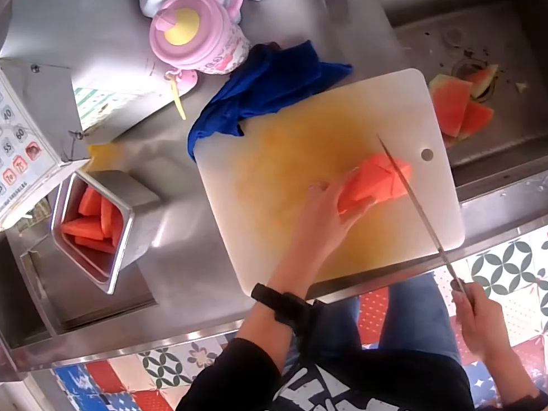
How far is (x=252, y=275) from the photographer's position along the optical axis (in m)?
0.57

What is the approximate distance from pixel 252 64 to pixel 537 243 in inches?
55.06

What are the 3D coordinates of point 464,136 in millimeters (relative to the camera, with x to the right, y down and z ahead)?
(423, -164, 679)

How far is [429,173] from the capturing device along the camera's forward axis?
18.79 inches

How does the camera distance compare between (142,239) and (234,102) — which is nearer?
(234,102)

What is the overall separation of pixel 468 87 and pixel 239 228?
1.924 ft

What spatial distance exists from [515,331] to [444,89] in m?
1.32

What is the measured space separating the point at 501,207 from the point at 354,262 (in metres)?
0.26

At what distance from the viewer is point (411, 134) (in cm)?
47.3

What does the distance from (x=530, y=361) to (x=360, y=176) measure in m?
1.65

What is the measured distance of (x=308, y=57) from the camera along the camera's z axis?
0.49m

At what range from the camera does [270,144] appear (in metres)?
0.52

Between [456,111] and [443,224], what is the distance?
0.33 metres

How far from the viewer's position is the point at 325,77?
492mm

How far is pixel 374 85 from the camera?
1.537 feet

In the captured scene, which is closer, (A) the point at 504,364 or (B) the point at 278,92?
(A) the point at 504,364

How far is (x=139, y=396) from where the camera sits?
198.6 cm

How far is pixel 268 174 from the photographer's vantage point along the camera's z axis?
1.736 ft

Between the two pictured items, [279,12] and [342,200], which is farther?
[279,12]

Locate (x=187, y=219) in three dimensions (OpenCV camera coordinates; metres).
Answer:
(-0.177, 0.027, 0.685)

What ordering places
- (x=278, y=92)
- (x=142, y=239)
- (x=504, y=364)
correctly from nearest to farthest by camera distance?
(x=504, y=364)
(x=278, y=92)
(x=142, y=239)

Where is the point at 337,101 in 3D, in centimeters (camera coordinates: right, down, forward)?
(9.0, -15.5, 48.6)

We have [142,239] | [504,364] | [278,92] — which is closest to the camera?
[504,364]
